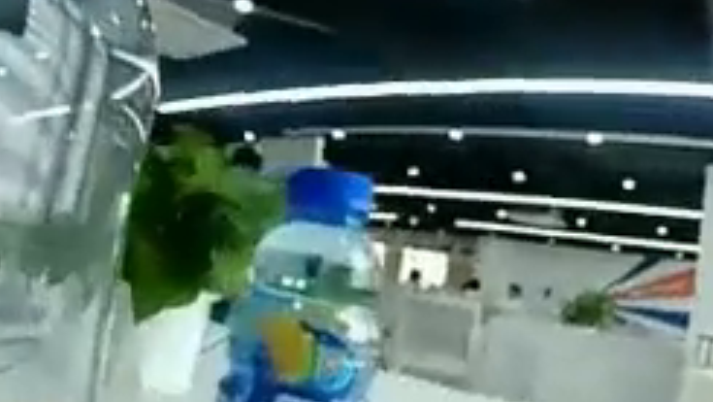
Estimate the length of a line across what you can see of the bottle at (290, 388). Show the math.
Real span ≈ 6.7 cm
Edges: (220, 379), (370, 399)
Span in pixels = √((370 - 220)² + (399 - 379)²) = 151 px
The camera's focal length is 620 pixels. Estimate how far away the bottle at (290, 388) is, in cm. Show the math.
Distance = focal length · real span / span in pixels = 620 · 6.7 / 151 = 27.5 cm
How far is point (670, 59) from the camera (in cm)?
331.6
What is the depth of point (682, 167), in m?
4.74
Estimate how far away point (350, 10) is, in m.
3.73
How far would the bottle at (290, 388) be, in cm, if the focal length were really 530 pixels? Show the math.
Distance = focal length · real span / span in pixels = 530 · 6.7 / 151 = 23.5 cm
